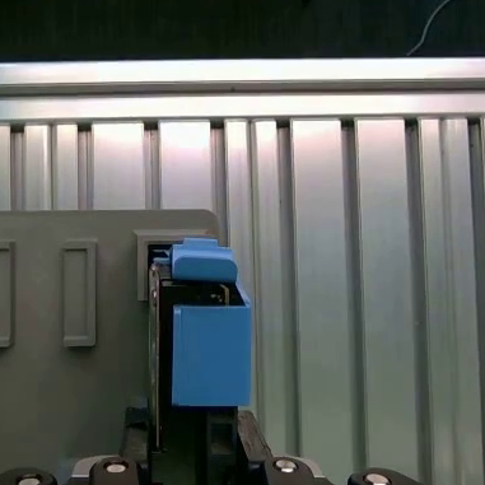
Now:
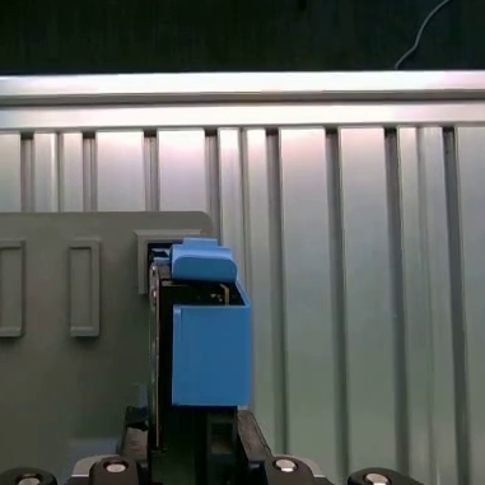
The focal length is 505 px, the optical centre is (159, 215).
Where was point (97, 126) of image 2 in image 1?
[93, 118]
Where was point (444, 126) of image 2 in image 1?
[470, 118]
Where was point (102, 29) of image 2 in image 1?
[101, 25]
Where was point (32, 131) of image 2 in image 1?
[23, 123]
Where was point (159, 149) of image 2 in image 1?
[161, 143]
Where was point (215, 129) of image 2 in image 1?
[222, 121]
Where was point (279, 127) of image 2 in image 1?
[291, 119]
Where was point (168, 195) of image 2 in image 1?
[170, 192]
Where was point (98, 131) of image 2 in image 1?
[95, 123]
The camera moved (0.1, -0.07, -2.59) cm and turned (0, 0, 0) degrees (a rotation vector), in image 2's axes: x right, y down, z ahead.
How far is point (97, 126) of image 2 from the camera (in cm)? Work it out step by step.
In image 1: (93, 118)
Lens distortion: small
Corrected for the turn = (93, 118) rotated by (0, 0, 0) degrees = (93, 118)
Shift in y = 118 − 126 = -8 px, too small to triangulate
Depth ≈ 32.5 cm
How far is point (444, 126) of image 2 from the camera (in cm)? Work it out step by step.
In image 1: (470, 118)
Lens distortion: small
Corrected for the turn = (470, 118) rotated by (0, 0, 0) degrees = (470, 118)
Shift in x = 470 − 444 = 26 px
Pixels from centre = 470 − 159 = 311 px
Depth = (focal length × move right − pixels from centre × move ahead) / shift = (505 × 0.1 − 311 × (-2.59)) / 26 = (50.5 − (-805.49)) / 26 = 855.99 / 26 = 32.9 cm
